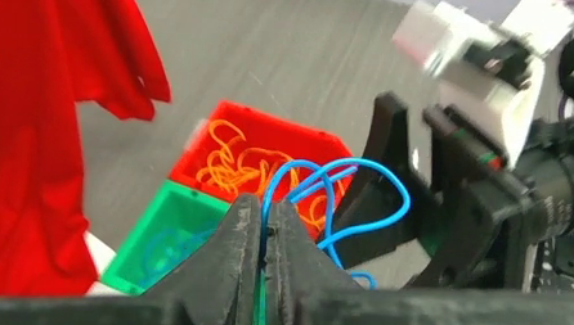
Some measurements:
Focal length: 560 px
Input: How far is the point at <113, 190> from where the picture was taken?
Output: 64.4 centimeters
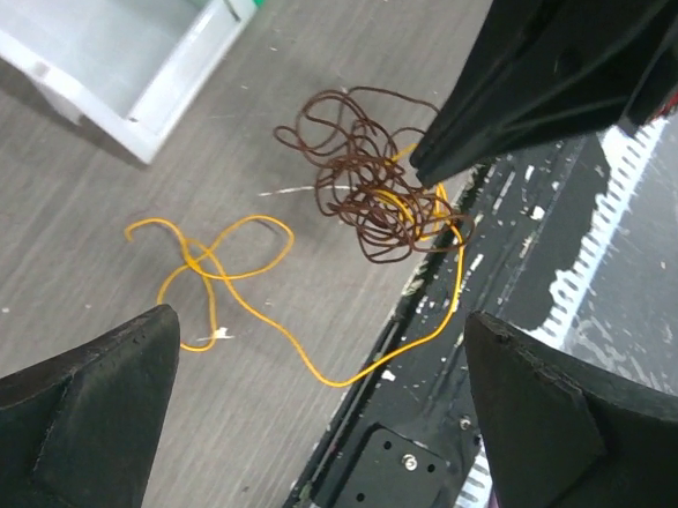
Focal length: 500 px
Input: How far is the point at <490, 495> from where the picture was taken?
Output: 38.4 centimeters
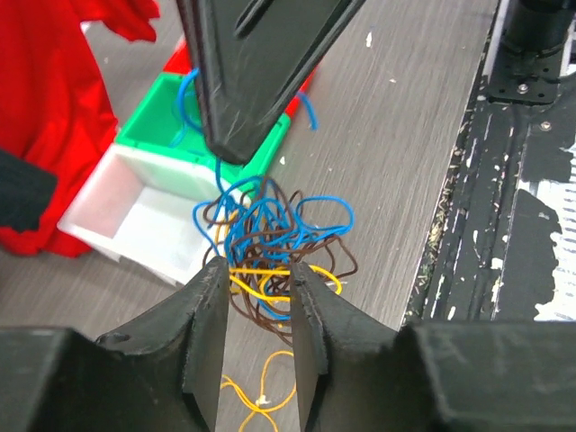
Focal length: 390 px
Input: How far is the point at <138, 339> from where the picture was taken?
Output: 6.9 centimeters
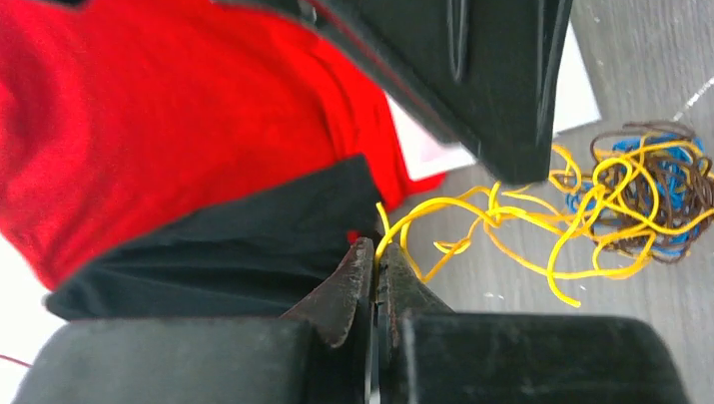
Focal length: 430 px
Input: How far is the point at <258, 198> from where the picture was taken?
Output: 37.9 centimeters
